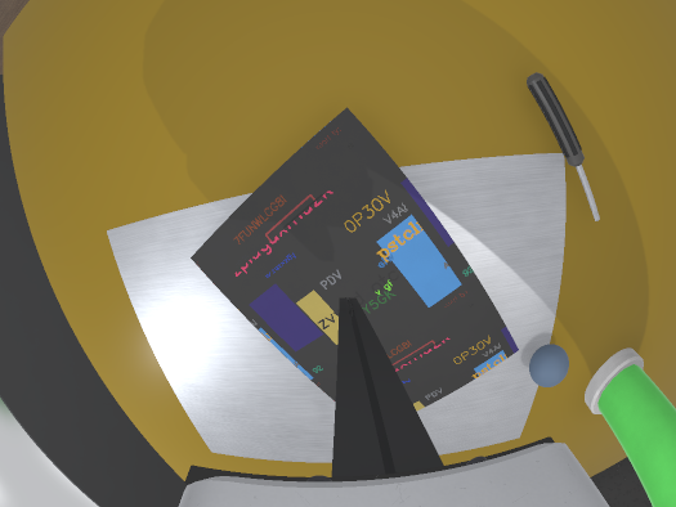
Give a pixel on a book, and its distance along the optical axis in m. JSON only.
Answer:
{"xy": [363, 252], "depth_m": 0.205}

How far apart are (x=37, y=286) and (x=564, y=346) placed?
724mm

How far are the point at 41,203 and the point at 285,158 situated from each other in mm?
312

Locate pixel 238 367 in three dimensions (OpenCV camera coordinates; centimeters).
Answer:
(-9.4, 11.0, 26.5)

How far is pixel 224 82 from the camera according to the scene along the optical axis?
18.4cm

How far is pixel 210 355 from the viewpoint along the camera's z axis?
26.4 cm

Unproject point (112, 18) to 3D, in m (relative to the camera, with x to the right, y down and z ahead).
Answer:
(-0.203, -0.222, 0.161)

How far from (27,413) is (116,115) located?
0.458m

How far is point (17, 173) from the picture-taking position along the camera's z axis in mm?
218

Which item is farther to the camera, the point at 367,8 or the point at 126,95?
the point at 126,95

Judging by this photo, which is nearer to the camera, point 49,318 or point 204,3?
point 204,3

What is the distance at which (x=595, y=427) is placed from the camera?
274 millimetres

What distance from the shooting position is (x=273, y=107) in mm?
189

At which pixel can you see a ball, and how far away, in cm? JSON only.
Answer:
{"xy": [549, 366], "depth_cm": 20.3}

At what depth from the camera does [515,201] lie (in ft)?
0.641

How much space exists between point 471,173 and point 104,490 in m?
0.707

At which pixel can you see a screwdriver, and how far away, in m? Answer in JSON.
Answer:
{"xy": [560, 130], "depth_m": 0.163}

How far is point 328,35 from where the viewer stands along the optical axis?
16.9 cm

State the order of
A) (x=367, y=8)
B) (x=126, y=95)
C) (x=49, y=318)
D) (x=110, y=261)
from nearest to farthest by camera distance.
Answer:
1. (x=367, y=8)
2. (x=126, y=95)
3. (x=110, y=261)
4. (x=49, y=318)

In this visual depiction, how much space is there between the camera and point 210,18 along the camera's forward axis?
0.166 m
